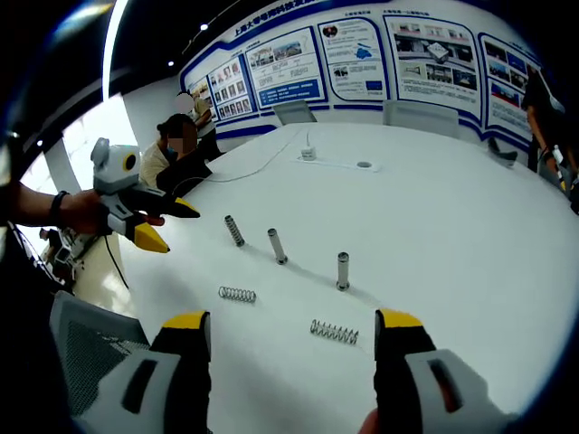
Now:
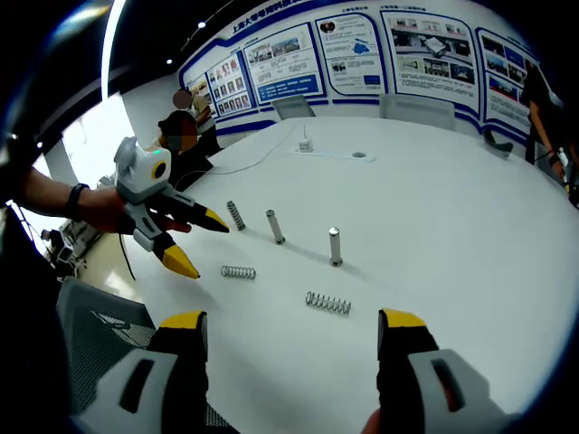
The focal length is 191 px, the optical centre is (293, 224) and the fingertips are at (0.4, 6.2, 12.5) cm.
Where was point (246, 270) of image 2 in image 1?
[246, 293]
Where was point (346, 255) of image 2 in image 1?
[353, 279]
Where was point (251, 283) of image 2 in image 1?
[251, 306]
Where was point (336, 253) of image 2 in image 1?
[344, 277]
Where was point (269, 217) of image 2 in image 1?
[270, 236]
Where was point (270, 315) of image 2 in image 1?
[271, 342]
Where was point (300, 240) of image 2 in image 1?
[304, 260]
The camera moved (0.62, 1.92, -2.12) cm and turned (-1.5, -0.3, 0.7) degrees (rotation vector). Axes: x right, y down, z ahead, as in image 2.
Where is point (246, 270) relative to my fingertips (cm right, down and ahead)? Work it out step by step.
Same point in image 1: (246, 293)
Lens distortion: too large to triangulate
Estimated depth ~ 25.4 cm
Right of the camera ~ -6.5 cm
Down from the camera ~ 6.5 cm
From the fingertips = (right, down, depth) - fingertips = (-6.5, 6.5, 25.4) - (0.4, 6.2, 12.5) = (-6.9, 0.3, 12.9) cm
If I closed now, would that point be between the fingertips? no
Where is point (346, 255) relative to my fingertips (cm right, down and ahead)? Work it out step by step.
Same point in image 1: (353, 279)
Lens distortion: too large to triangulate
Estimated depth ~ 24.8 cm
Right of the camera ~ 7.3 cm
Down from the camera ~ 4.2 cm
From the fingertips = (right, down, depth) - fingertips = (7.3, 4.2, 24.8) - (0.4, 6.2, 12.5) = (6.9, -2.0, 12.3) cm
If I closed now, would that point be between the fingertips? no
